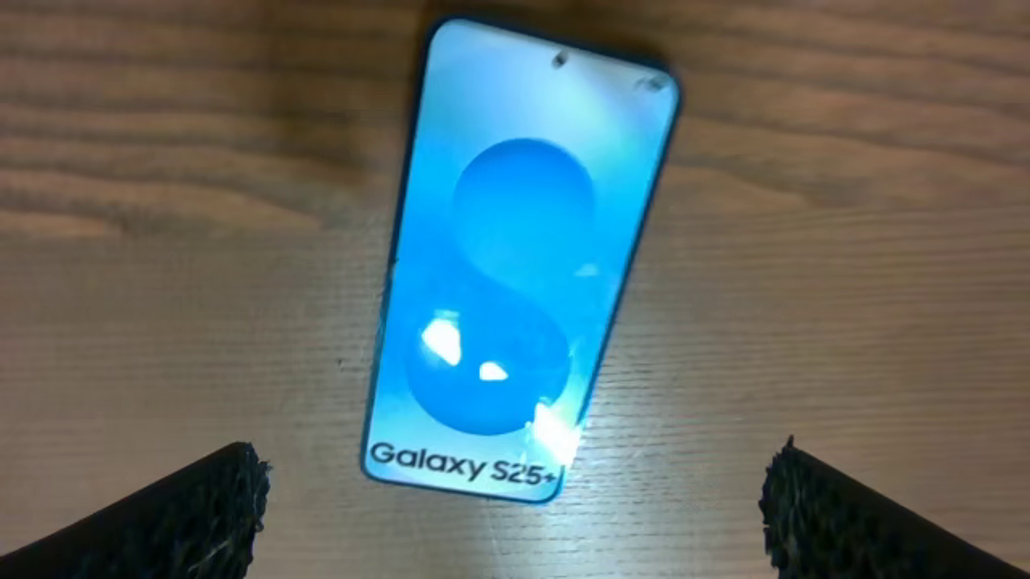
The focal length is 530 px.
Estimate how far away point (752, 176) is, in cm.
16.9
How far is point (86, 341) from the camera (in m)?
0.17
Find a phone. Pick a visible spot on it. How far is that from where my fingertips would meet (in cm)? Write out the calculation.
Where the fingertips would meet: at (514, 475), depth ≈ 9.5 cm
Phone: at (544, 113), depth ≈ 14.8 cm
Ahead = object depth − fingertip depth = 14.8 − 9.5 = 5.3 cm
Right of the fingertips ≈ 0.8 cm
Down from the fingertips ≈ -8.4 cm
Distance = √(ahead² + right² + down²) = √(5.3² + 0.8² + (-8.4)²) = 10.0 cm
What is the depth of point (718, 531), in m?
0.22
